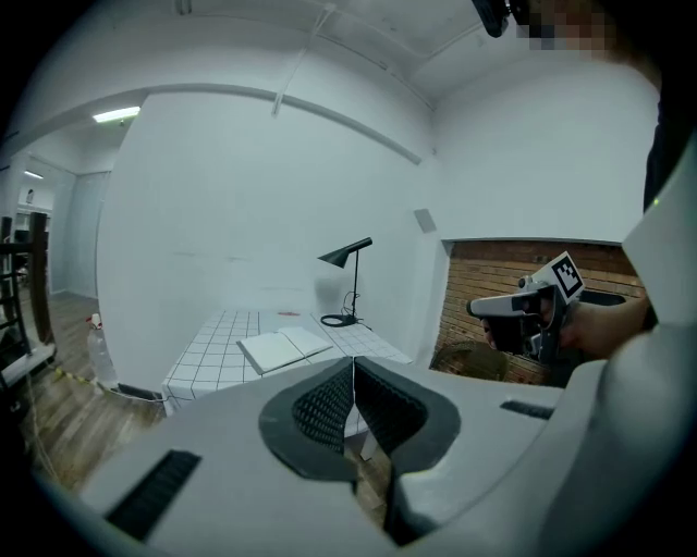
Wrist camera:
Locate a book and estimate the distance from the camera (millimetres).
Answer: (285, 347), 566 millimetres
